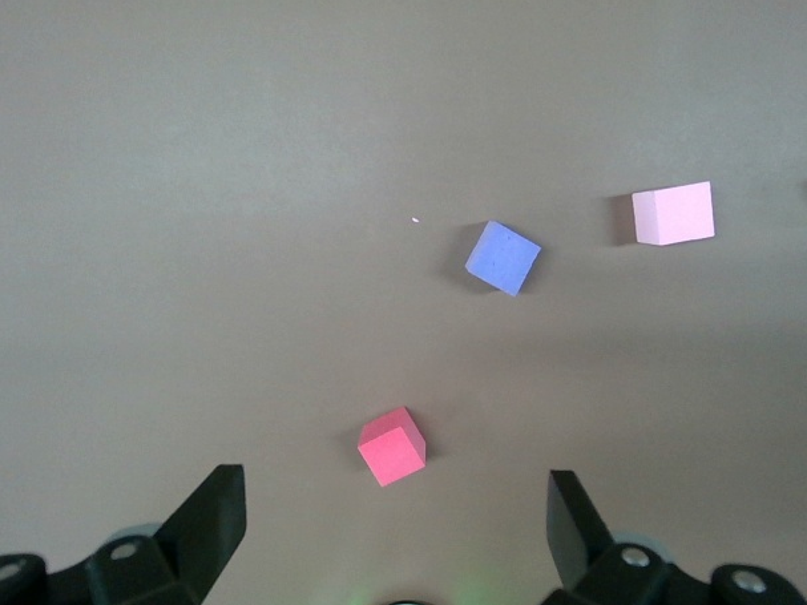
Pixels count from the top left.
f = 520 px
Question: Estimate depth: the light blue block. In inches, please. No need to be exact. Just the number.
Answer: 22

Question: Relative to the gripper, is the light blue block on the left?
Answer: No.

